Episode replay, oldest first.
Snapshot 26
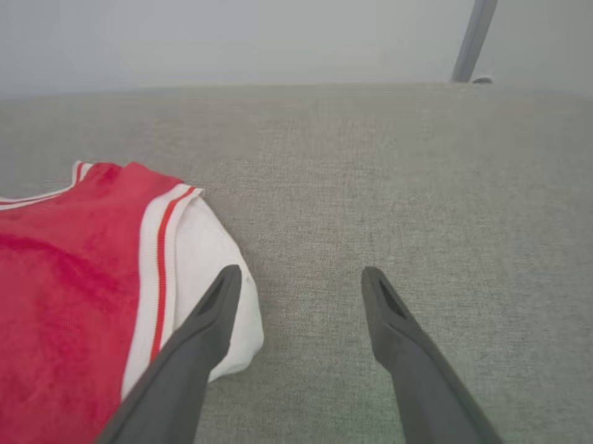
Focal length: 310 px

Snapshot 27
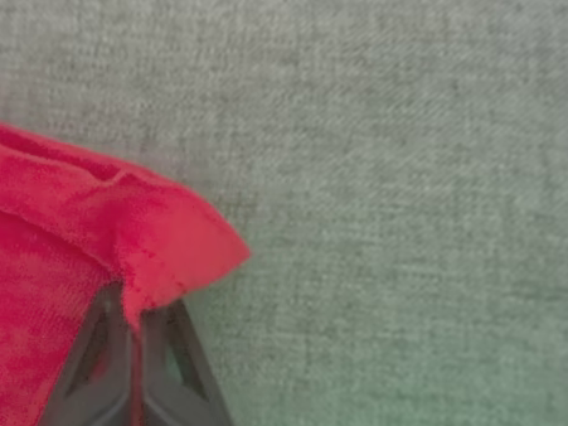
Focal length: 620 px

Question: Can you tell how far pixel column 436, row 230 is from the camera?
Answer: 4.9 inches

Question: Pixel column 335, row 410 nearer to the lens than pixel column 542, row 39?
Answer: yes

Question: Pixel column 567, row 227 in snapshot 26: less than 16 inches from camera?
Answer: yes

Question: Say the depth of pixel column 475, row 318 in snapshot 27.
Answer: 4.8 inches

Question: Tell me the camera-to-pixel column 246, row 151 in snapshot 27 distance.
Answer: 4.8 inches

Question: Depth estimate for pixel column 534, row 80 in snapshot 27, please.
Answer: 5.3 inches

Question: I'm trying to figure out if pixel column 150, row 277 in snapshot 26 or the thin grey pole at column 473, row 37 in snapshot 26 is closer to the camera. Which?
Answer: pixel column 150, row 277 in snapshot 26

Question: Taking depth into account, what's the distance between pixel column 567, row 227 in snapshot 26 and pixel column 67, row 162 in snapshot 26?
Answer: 13.8 inches

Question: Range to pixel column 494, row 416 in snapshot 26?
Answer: 4.9 inches

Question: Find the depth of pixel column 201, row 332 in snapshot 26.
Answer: 3.0 inches

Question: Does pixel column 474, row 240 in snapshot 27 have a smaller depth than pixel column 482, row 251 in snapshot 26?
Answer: yes

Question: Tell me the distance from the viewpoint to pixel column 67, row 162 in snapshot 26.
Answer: 9.2 inches

